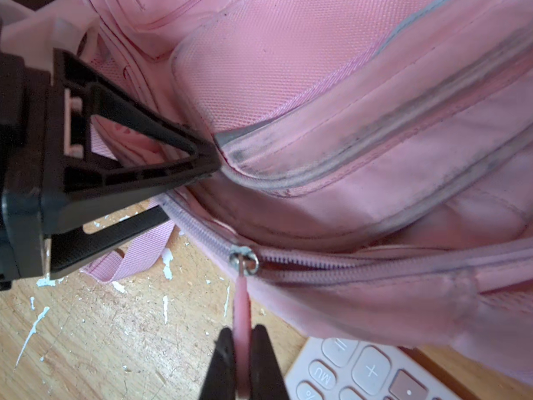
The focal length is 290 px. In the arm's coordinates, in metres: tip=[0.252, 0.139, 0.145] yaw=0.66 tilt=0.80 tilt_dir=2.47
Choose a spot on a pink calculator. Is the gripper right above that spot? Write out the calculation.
Pink calculator: at (399, 396)
Spot straight below the gripper: (281, 302)
Gap right in the image ~ 0.070 m
Gap up in the image ~ -0.047 m
Image right, in the arm's axes = (cos(yaw), sin(yaw)) = (cos(0.66), sin(0.66)) = (0.790, 0.613)
Image up, in the arm's axes = (-sin(yaw), cos(yaw)) = (-0.613, 0.790)
Move = gap right * image right + gap up * image up = 0.070 * (0.790, 0.613) + (-0.047) * (-0.613, 0.790) = (0.084, 0.006) m
Target = tip + move = (0.252, 0.139) + (0.084, 0.006) = (0.336, 0.145) m
Length of the move = sqrt(0.084**2 + 0.006**2) = 0.084 m
Lined up (within 0.02 m)? 0.084 >= 0.02, so no
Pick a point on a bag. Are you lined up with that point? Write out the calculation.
Bag: at (422, 103)
Spot straight below the gripper: (281, 302)
Gap right in the image ~ 0.082 m
Gap up in the image ~ 0.092 m
Image right, in the arm's axes = (cos(yaw), sin(yaw)) = (cos(0.66), sin(0.66)) = (0.790, 0.613)
Image up, in the arm's axes = (-sin(yaw), cos(yaw)) = (-0.613, 0.790)
Move = gap right * image right + gap up * image up = 0.082 * (0.790, 0.613) + 0.092 * (-0.613, 0.790) = (0.008, 0.123) m
Target = tip + move = (0.252, 0.139) + (0.008, 0.123) = (0.260, 0.262) m
Length of the move = sqrt(0.008**2 + 0.123**2) = 0.123 m
Lined up (within 0.02 m)? 0.123 >= 0.02, so no
